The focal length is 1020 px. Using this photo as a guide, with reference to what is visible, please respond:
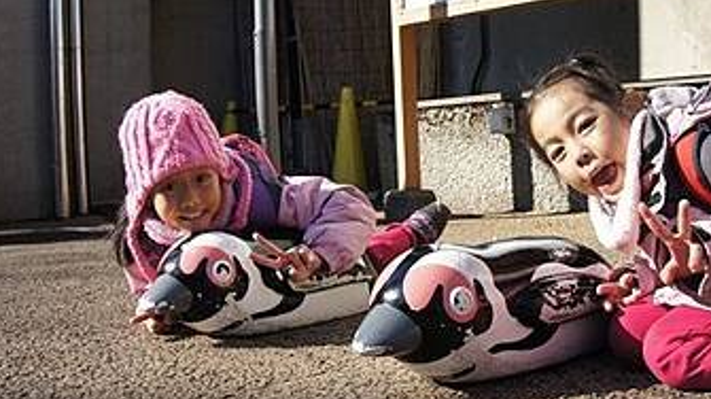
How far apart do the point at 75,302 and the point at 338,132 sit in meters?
3.37

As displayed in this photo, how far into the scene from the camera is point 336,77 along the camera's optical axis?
6580 millimetres

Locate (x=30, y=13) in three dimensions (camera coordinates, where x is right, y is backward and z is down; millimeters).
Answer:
(-1841, -6034, -1059)

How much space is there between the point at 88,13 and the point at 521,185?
2.99 meters

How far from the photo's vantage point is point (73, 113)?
6005mm

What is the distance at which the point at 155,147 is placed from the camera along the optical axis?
7.47ft

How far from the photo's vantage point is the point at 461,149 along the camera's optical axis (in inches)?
184

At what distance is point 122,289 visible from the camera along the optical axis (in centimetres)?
318

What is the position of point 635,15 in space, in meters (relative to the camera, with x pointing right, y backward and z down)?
(1.26, -4.50, -0.83)

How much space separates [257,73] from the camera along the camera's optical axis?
481 centimetres

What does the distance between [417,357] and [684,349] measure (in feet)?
1.34

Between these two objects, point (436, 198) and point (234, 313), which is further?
point (436, 198)

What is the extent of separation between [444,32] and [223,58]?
1.83 m

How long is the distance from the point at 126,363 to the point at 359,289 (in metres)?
0.61

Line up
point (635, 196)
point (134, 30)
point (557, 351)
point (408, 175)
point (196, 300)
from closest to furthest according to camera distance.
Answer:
point (635, 196)
point (557, 351)
point (196, 300)
point (408, 175)
point (134, 30)

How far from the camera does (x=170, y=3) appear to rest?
6.66 m

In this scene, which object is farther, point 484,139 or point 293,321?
point 484,139

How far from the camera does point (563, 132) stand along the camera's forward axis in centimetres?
159

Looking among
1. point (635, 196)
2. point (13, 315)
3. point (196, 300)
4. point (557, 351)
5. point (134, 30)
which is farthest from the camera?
point (134, 30)

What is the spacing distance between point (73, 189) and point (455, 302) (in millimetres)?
4816

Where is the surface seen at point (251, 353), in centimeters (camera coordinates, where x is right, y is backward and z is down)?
(-21, -213, 32)

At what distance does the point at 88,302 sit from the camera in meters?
2.96
